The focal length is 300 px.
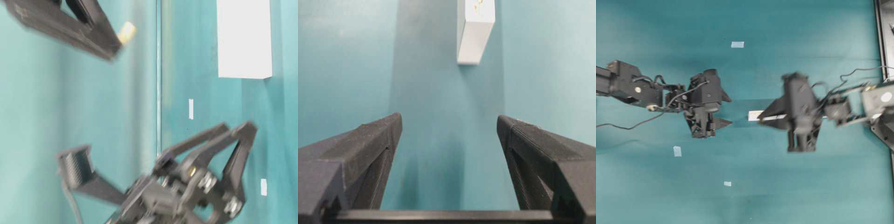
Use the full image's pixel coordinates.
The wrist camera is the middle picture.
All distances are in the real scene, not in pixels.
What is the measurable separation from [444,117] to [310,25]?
0.369 ft

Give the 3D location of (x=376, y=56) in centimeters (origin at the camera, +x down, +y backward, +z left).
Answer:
(-3.6, -20.0, 4.4)

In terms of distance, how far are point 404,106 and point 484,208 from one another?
0.266 feet

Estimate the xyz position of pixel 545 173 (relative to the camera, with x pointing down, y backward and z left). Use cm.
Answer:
(1.9, -9.1, -3.2)

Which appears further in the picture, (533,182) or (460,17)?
(460,17)

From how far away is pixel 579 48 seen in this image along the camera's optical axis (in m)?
0.211

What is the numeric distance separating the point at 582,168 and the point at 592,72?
5.96 inches

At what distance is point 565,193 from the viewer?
0.077 metres

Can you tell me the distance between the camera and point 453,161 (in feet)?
0.612

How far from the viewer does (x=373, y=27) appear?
205mm

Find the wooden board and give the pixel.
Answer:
(475, 28)

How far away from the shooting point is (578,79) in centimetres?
20.6

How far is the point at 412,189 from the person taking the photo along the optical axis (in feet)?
0.593

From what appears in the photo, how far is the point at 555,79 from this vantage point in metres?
0.205

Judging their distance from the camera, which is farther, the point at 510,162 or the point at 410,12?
the point at 410,12

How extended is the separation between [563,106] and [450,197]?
0.098m

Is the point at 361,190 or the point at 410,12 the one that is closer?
the point at 361,190

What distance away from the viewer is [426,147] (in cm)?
18.8
